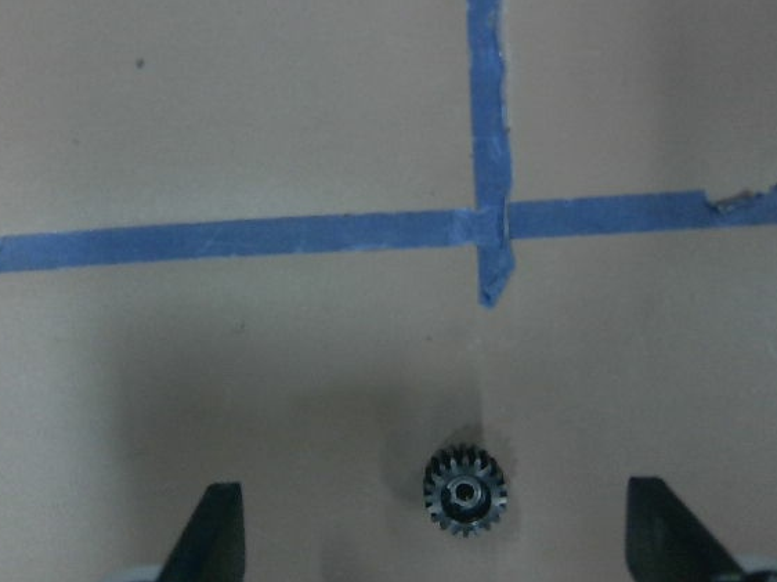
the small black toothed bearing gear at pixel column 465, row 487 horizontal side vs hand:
right
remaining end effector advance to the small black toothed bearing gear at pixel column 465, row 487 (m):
0.012
